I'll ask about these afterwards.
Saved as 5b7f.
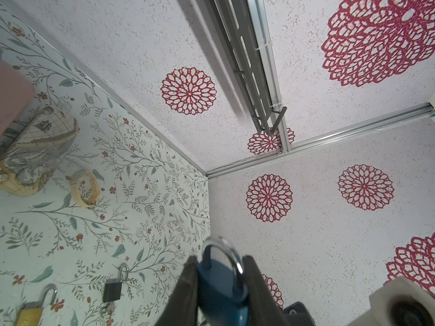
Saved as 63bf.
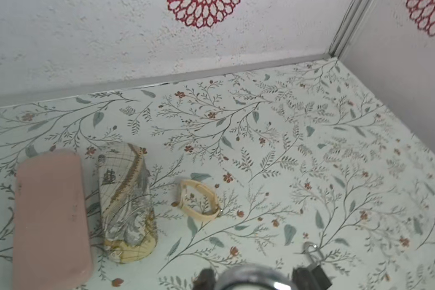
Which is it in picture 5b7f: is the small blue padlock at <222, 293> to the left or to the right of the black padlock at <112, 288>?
Right.

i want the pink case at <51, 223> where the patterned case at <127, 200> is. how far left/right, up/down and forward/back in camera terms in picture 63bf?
7.1 cm to the right, 1.5 cm up, 3.5 cm forward.

